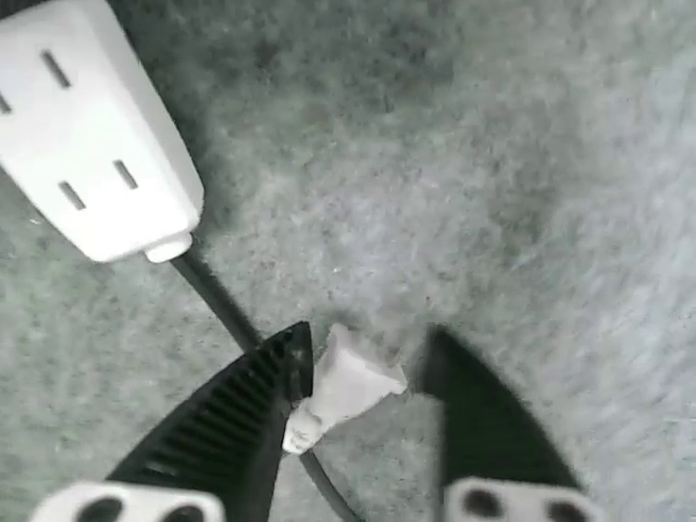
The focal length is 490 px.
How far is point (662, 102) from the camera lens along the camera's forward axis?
13.2cm

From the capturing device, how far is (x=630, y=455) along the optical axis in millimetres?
184

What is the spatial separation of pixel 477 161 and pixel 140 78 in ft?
0.279

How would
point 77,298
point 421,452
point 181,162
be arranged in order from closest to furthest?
point 181,162
point 77,298
point 421,452

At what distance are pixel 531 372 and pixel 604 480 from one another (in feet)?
0.210

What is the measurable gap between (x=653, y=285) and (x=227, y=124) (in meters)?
0.136

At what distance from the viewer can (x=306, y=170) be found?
13.1 centimetres

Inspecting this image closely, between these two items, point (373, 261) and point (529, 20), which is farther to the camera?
point (373, 261)

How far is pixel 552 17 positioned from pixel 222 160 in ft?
0.289

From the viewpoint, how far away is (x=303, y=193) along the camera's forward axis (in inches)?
5.24

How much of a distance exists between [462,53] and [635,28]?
0.043 meters

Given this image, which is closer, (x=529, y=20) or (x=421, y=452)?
(x=529, y=20)

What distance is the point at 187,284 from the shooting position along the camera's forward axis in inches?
5.51

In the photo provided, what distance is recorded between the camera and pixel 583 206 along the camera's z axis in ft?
0.461

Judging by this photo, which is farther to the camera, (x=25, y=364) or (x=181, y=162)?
(x=25, y=364)

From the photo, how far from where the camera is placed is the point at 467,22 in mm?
119

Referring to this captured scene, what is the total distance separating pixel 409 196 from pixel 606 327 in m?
0.081

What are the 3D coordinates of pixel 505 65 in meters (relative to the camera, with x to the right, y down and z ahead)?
(0.041, -0.047, 0.124)

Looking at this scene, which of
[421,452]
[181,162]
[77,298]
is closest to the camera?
[181,162]

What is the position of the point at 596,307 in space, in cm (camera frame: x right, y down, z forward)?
(8.0, 1.6, 15.6)

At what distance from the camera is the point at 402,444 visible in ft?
0.565

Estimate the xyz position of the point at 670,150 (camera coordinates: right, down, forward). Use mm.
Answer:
(91, -29, 138)

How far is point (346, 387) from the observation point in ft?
0.449
